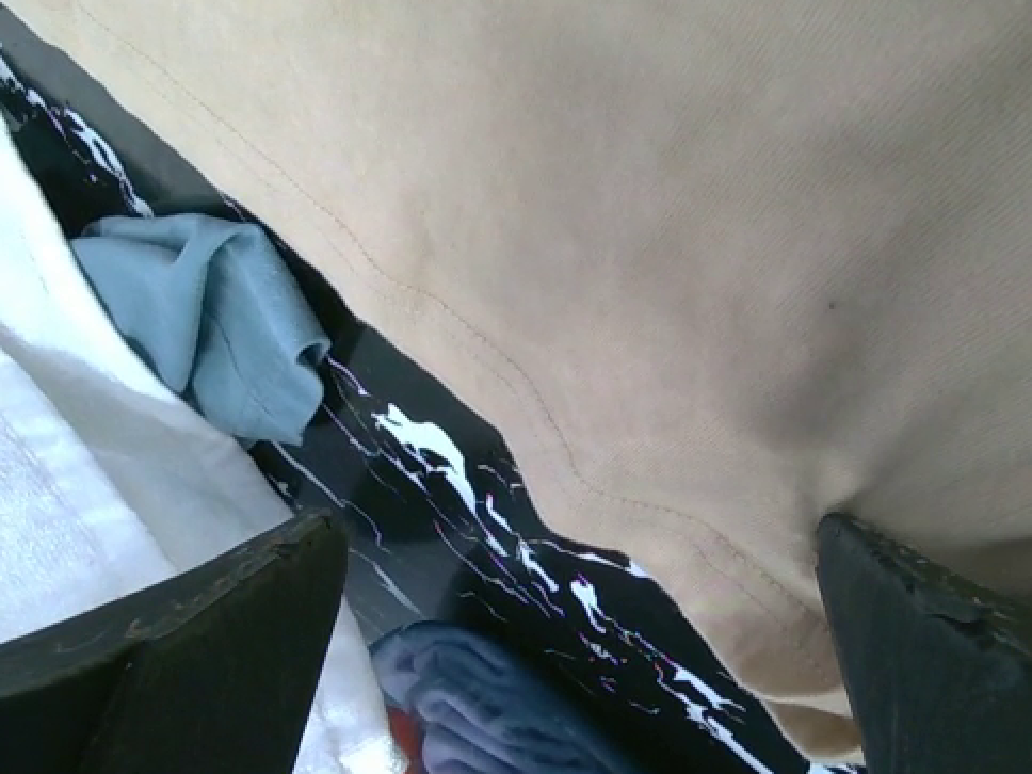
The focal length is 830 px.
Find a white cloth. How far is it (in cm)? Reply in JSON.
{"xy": [69, 487], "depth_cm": 26.2}
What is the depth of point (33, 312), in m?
0.286
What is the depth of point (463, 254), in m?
0.169
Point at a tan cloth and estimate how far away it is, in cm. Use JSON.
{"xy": [794, 212], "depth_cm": 11.3}
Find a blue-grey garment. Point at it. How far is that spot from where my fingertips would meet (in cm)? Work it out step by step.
Where the fingertips would meet: at (581, 529), depth ≈ 14.9 cm
Blue-grey garment: at (197, 291), depth ≈ 24.2 cm
Ahead = object depth - fingertip depth = 24.2 - 14.9 = 9.3 cm
Right of the fingertips ≈ -11.3 cm
Down from the fingertips ≈ -5.7 cm
Straight-line distance = sqrt(ahead^2 + right^2 + down^2) = sqrt(9.3^2 + (-11.3)^2 + (-5.7)^2) = 15.7 cm
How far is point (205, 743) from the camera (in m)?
0.096
